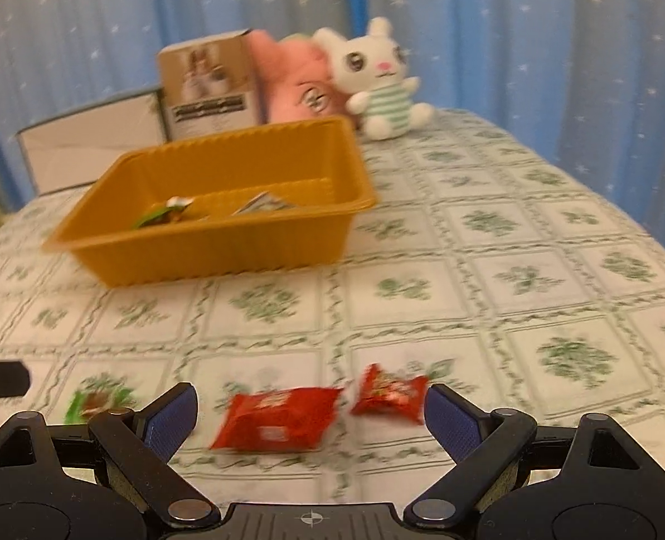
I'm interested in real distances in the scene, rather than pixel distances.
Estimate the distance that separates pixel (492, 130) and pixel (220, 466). 0.618 metres
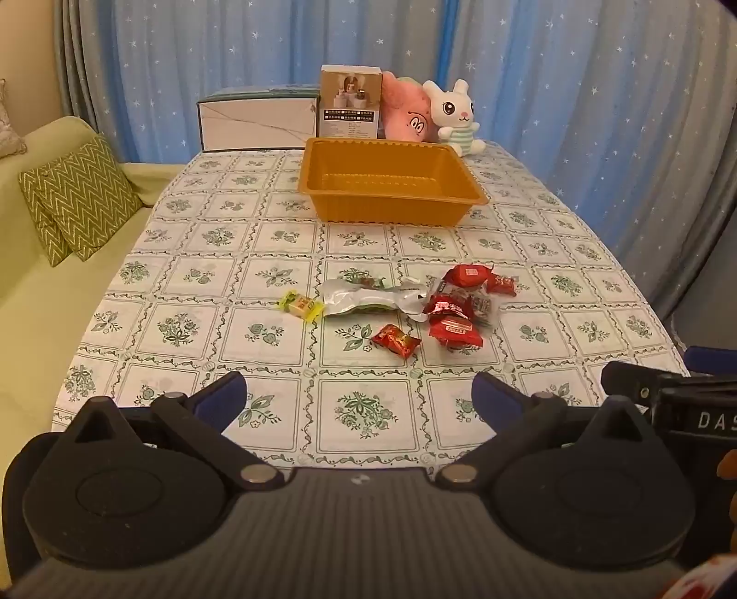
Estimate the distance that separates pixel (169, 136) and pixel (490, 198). 1.213 metres
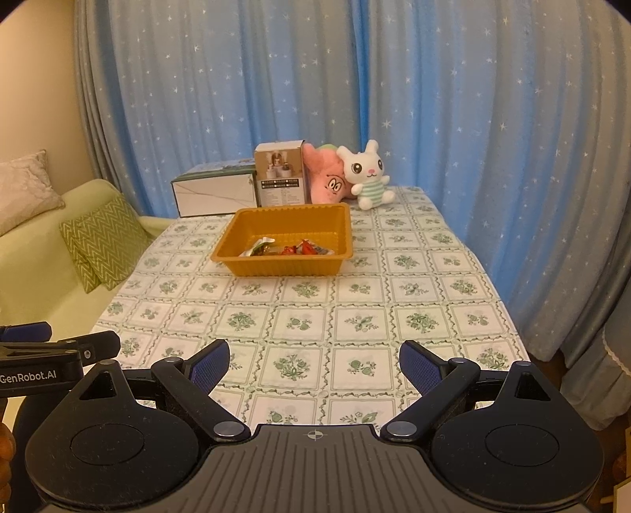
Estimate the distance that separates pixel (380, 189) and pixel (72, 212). 1.422 metres
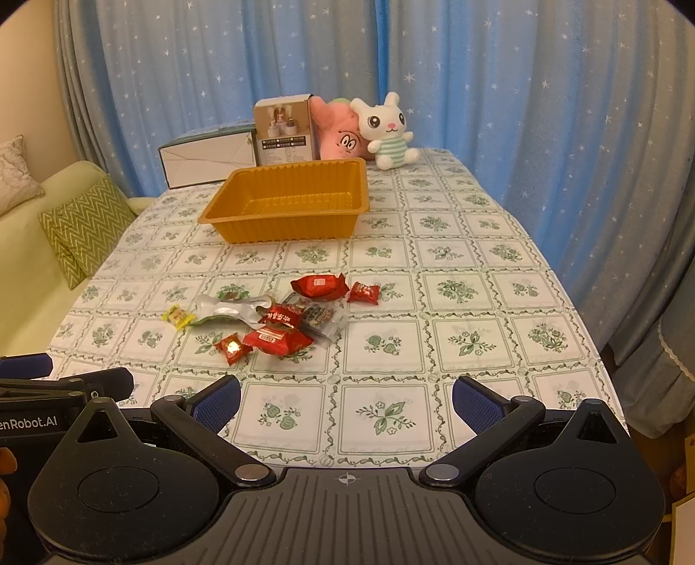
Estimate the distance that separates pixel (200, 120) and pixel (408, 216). 0.969 metres
